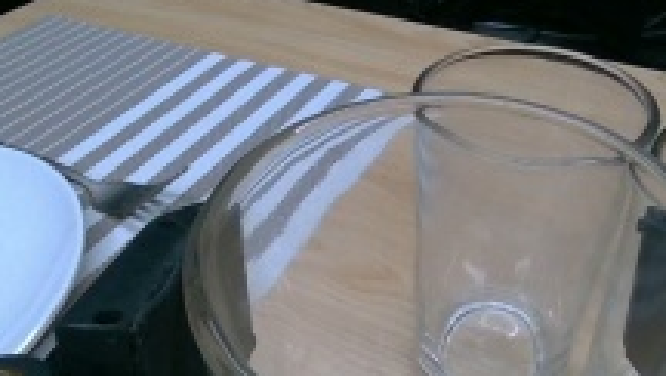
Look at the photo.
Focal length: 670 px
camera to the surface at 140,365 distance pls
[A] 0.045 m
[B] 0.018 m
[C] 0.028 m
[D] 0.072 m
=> [D] 0.072 m
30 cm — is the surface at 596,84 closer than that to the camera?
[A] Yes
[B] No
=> [A] Yes
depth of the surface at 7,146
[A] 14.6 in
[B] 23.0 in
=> [A] 14.6 in
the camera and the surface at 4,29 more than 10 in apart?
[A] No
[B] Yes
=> [B] Yes
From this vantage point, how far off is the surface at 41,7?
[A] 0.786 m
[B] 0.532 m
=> [B] 0.532 m
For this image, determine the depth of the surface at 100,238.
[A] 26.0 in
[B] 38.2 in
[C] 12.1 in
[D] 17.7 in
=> [C] 12.1 in
